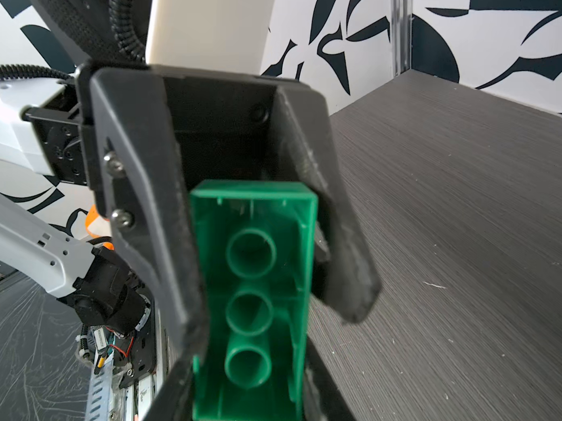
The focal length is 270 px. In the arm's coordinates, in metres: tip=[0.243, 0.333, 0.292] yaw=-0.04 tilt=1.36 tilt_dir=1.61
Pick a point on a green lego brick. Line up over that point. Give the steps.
Green lego brick: at (257, 365)
Going straight down, the gripper lands: below the image
Error right in the image ≈ 0.005 m
Error up in the image ≈ -0.011 m (as if seen from straight overhead; perspective puts the point's pixel above the landing spot)
Image right, in the arm's axes = (cos(yaw), sin(yaw)) = (cos(-0.04), sin(-0.04)) = (0.999, -0.040)
Image up, in the arm's axes = (-sin(yaw), cos(yaw)) = (0.040, 0.999)
Move = error right × image right + error up × image up = 0.005 × (0.999, -0.040) + (-0.011) × (0.040, 0.999) = (0.005, -0.011) m
Target = tip + move = (0.243, 0.333) + (0.005, -0.011) = (0.248, 0.322) m
Distance to move = √(0.005² + (-0.011)²) = 0.012 m
Lined up to begin with (within 0.02 m)? 0.012 < 0.02, so yes
